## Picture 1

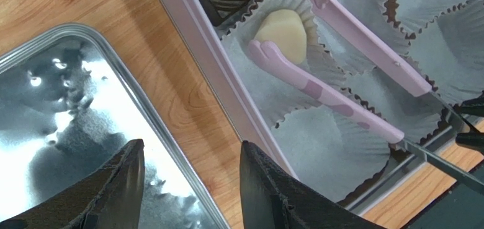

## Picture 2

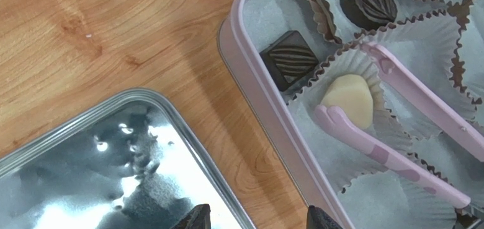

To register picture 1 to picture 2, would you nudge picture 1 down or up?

down

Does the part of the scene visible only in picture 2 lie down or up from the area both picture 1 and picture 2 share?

up

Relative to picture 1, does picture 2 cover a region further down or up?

up

